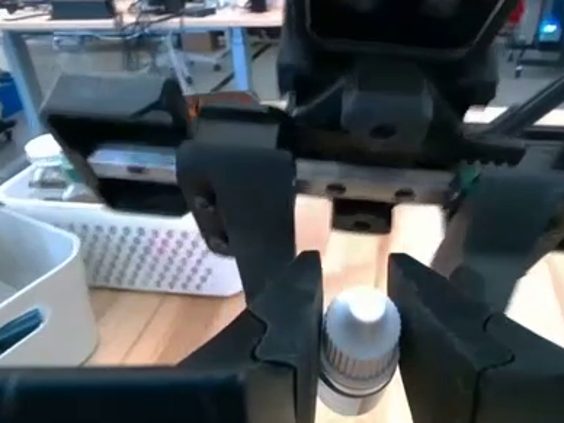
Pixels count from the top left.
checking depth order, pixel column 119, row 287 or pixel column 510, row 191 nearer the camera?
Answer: Pixel column 510, row 191
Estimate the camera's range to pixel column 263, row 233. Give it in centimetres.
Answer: 12.9 centimetres
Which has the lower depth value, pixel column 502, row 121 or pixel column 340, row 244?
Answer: Pixel column 340, row 244
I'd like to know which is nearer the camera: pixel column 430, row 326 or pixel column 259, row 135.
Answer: Pixel column 430, row 326
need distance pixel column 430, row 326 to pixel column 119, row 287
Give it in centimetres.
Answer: 35.0 centimetres
